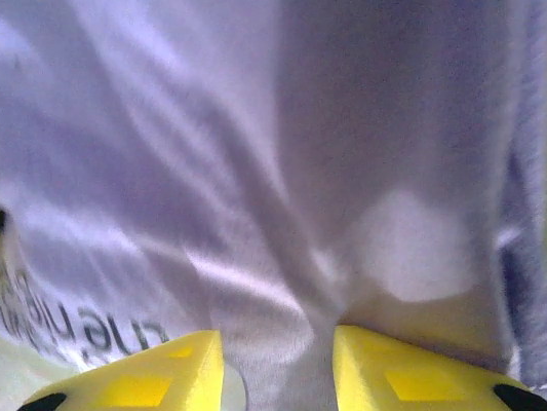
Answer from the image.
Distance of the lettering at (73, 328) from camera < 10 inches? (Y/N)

Y

